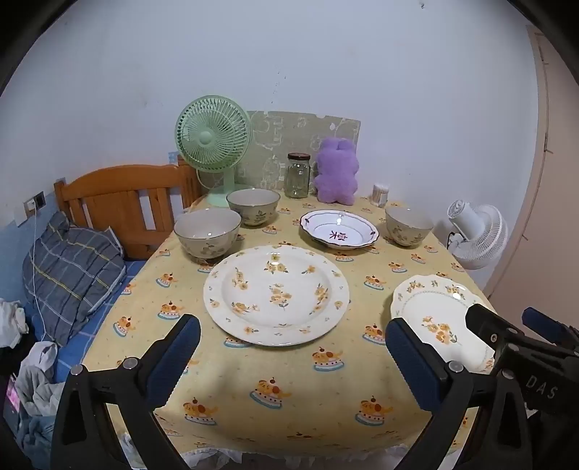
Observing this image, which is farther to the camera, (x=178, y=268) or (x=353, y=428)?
(x=178, y=268)

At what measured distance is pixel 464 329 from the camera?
0.267 metres

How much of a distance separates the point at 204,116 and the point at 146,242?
0.682 metres

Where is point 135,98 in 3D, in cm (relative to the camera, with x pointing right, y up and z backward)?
(-60.0, 58.9, -53.3)

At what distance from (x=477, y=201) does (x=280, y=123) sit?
936 mm

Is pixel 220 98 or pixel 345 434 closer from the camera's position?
pixel 345 434

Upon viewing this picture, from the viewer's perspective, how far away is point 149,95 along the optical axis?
21.24 inches

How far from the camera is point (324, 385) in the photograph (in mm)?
215

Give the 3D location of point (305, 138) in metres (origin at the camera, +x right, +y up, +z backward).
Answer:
(0.046, 0.381, -0.676)

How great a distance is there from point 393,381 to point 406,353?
0.187 m

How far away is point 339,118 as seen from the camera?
2.079 ft

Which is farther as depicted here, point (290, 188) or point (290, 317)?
point (290, 188)

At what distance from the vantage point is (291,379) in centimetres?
22.1

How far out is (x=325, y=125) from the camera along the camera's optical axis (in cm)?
65.0

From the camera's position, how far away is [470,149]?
2.079 feet

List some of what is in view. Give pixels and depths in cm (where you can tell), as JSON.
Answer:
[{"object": "purple-rimmed plate", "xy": [339, 229], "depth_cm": 52.3}, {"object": "glass jar", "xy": [298, 176]}, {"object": "wooden headboard", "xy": [123, 202], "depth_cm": 74.4}, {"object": "cotton swab tub", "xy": [380, 195], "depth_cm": 67.8}, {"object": "deep flowered plate", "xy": [276, 294], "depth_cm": 33.2}, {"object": "yellow tablecloth", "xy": [217, 380], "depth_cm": 21.0}]

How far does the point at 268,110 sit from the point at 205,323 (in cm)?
66.1

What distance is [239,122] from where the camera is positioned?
0.460 metres
